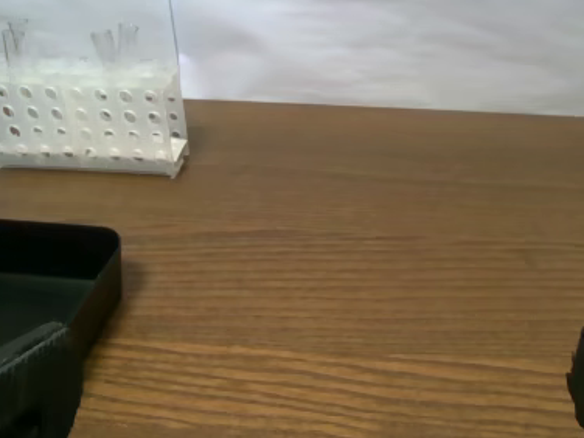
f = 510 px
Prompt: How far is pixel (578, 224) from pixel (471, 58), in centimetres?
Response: 24.8 centimetres

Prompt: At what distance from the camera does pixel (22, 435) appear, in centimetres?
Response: Pixel (22, 435) sits about 9.0 centimetres away.

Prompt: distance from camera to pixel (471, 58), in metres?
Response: 0.569 metres, roughly.

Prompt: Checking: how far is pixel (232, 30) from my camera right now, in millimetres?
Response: Somewhere near 586 millimetres.

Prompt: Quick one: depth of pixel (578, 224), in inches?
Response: Roughly 16.3 inches from the viewpoint.

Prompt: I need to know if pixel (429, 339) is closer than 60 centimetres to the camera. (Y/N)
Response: Y.

